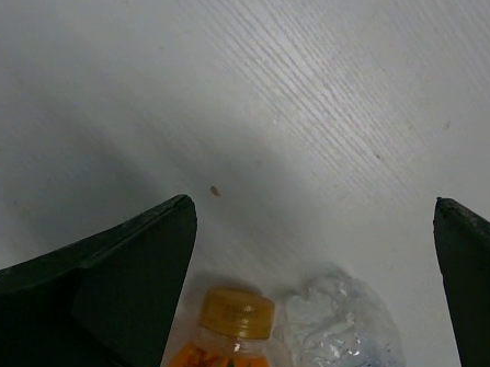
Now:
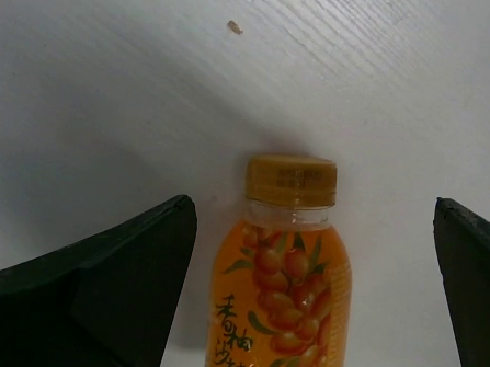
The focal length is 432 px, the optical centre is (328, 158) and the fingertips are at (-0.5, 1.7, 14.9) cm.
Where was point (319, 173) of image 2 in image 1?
[258, 311]
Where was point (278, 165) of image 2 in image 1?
[227, 301]
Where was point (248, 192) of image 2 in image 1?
[200, 319]
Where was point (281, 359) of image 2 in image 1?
out of view
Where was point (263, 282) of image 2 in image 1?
out of view
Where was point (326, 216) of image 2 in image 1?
[260, 347]
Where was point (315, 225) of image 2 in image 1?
[248, 353]
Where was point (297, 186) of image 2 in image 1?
[238, 320]
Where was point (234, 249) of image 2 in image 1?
[179, 366]
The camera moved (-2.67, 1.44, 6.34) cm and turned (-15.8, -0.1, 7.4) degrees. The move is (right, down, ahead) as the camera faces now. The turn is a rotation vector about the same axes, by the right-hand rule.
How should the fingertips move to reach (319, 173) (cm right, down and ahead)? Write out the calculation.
Same point in image 1: (258, 311)
Lens distortion: small
Without the rotation = (258, 311) rotated by (15.8, 0.1, -7.4) degrees = (274, 193)
Disparity in x = 274 - 319 = -45 px
Pixels from centre = 274 - 328 = -54 px
Depth = (focal length · move right - pixels from centre · move ahead) / disparity = (432 · (-2.67) - (-54) · 6.34) / (-45) = (-1153.44 - (-342.36)) / (-45) = -811.08 / (-45) = 18.0 cm
Right of the camera = (x - centre x) · depth / focal length = (319 - 328) · 18.0 / 432 = -0.4 cm
Down from the camera = (y - centre y) · depth / focal length = (173 - 158) · 18.0 / 432 = 0.6 cm
Offset = (right, down, depth) - fingertips = (-0.4, 0.6, 18.0) - (-0.5, 1.7, 14.9) = (0.1, -1.1, 3.1) cm
Between the fingers? no
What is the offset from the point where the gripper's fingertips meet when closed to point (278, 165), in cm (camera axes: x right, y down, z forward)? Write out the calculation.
Same point in image 1: (227, 301)
Lens distortion: small
Without the rotation = (227, 301) rotated by (15.8, 0.1, -7.4) degrees = (244, 188)
Disparity in x = 244 - 278 = -34 px
Pixels from centre = 244 - 328 = -84 px
Depth = (focal length · move right - pixels from centre · move ahead) / disparity = (432 · (-2.67) - (-84) · 6.34) / (-34) = (-1153.44 - (-532.56)) / (-34) = -620.88 / (-34) = 18.3 cm
Right of the camera = (x - centre x) · depth / focal length = (278 - 328) · 18.3 / 432 = -2.1 cm
Down from the camera = (y - centre y) · depth / focal length = (165 - 158) · 18.3 / 432 = 0.3 cm
Offset = (right, down, depth) - fingertips = (-2.1, 0.3, 18.3) - (-0.5, 1.7, 14.9) = (-1.6, -1.4, 3.4) cm
Between the fingers? no
